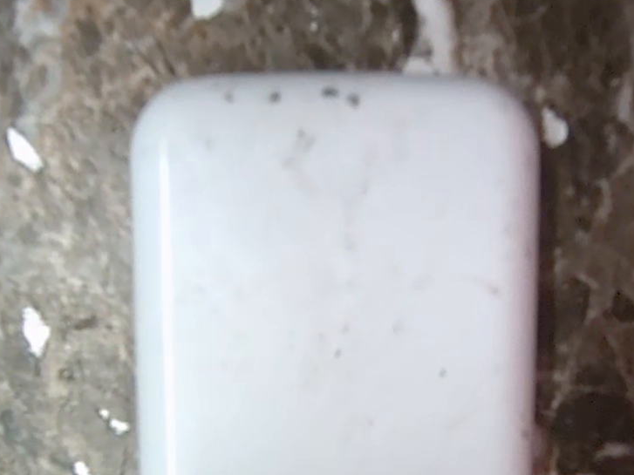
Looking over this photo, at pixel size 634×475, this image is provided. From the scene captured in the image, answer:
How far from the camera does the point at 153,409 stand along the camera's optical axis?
73 millimetres

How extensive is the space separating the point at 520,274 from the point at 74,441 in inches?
2.84

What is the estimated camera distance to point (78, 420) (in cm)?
9.2

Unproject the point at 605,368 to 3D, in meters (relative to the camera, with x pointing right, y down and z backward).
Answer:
(0.045, 0.020, -0.089)

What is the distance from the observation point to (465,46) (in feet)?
0.31

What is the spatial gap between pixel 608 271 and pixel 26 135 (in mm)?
92

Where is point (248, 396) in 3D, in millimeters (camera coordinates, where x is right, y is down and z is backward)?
(-9, 19, -72)

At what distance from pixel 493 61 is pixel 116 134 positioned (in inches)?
2.30

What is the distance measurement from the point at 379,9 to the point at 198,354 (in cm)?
5.6

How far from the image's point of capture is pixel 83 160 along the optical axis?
0.10 meters

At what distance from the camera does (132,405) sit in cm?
9.2

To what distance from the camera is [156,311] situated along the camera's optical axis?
0.07 m

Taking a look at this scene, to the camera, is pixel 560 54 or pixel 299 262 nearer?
pixel 299 262

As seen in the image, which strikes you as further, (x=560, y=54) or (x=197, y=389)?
(x=560, y=54)

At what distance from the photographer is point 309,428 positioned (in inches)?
2.81

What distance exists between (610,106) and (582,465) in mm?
52

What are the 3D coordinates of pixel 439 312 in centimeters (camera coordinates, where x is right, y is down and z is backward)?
(1.5, 0.9, -7.3)

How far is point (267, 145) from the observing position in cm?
7.6

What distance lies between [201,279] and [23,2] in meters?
0.05

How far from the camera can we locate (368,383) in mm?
72

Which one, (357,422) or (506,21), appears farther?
(506,21)
